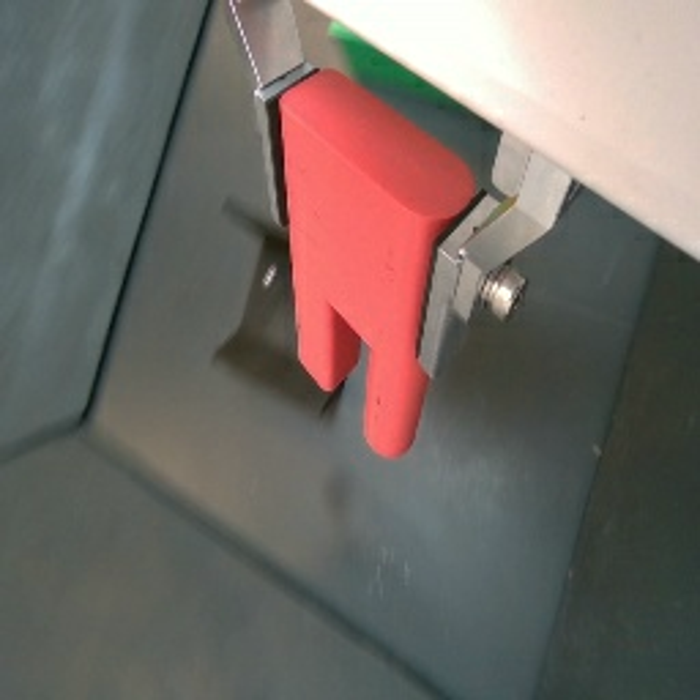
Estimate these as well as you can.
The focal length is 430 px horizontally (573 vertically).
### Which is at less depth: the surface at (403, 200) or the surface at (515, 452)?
the surface at (403, 200)

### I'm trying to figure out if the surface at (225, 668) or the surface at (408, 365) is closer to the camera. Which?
the surface at (408, 365)

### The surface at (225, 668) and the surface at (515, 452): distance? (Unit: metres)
0.263 m

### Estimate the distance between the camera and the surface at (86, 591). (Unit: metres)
0.375 m

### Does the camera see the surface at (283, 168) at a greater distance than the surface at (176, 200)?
no

